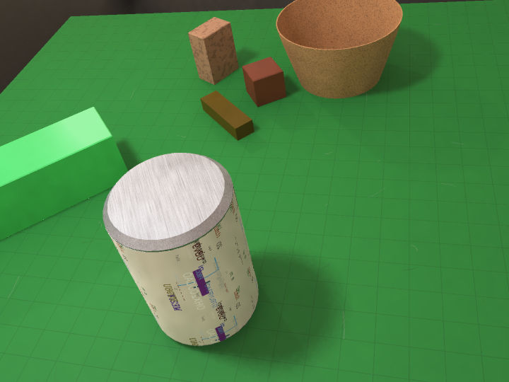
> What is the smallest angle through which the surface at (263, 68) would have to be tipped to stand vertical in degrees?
90
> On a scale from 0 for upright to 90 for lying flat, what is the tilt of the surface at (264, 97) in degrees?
0
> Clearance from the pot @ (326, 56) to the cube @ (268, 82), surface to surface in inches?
0.5
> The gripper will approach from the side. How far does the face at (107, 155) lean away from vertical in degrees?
0
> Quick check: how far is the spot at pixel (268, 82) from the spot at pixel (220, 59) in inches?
2.9
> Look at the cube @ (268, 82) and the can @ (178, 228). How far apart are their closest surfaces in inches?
7.3
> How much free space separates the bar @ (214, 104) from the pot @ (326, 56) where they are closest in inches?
2.7
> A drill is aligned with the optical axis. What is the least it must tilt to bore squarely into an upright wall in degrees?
45
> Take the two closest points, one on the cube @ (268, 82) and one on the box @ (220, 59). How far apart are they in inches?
1.5
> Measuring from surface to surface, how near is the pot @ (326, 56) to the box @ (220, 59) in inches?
2.1
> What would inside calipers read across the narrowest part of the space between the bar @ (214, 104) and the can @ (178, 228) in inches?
5.3
